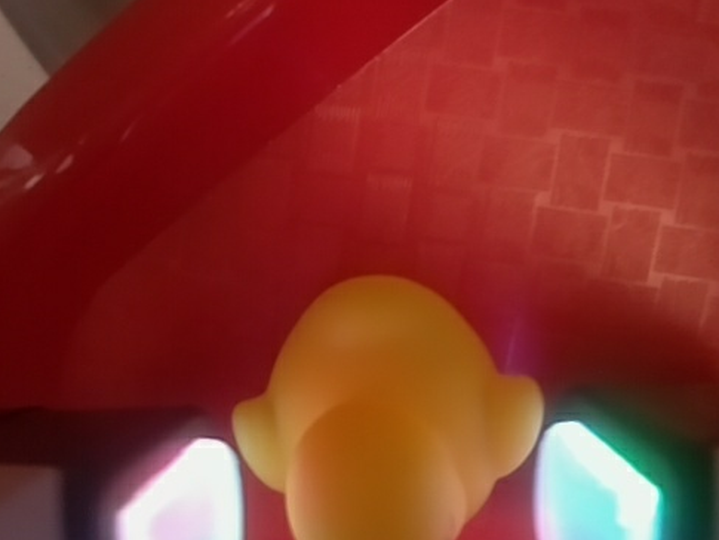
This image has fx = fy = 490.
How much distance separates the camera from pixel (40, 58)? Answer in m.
0.074 m.
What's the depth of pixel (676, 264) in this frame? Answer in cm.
6.4 cm.
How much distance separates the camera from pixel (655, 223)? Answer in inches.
2.5 in.
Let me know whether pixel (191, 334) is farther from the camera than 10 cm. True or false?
False.
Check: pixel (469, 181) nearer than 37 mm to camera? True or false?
False.
